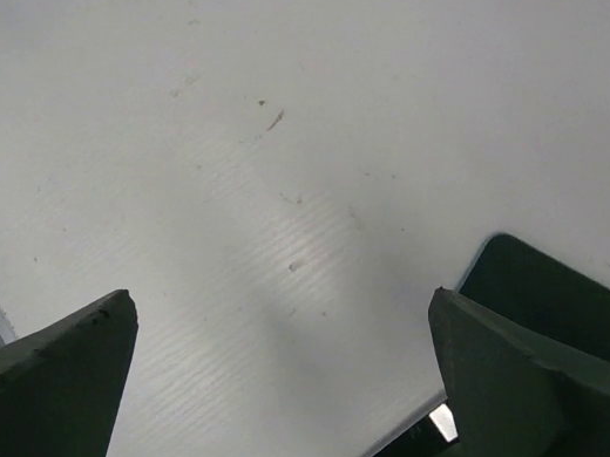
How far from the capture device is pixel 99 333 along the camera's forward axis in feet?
0.386

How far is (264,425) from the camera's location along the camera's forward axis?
325mm

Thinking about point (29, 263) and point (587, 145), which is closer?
point (587, 145)

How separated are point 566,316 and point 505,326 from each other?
0.232 meters

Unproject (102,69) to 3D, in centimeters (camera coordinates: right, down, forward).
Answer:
(-14.5, -11.4, 35.9)

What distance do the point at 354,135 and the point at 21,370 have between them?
0.281m

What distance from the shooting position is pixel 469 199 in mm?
329

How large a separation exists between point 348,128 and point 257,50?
0.276ft

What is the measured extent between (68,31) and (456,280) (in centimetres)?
32.4

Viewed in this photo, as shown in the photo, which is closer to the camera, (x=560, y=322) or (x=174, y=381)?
(x=560, y=322)

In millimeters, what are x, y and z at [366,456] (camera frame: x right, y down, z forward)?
(39, 144, 317)

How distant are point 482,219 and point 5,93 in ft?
1.141

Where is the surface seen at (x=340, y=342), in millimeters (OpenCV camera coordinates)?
(23, 74, 326)

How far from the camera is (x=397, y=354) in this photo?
323 millimetres

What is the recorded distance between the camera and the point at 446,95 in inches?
13.29

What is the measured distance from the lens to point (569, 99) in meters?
0.331

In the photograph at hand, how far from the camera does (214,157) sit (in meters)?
0.346

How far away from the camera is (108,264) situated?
1.128 feet

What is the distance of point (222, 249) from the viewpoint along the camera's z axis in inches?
13.34

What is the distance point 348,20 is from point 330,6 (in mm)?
17
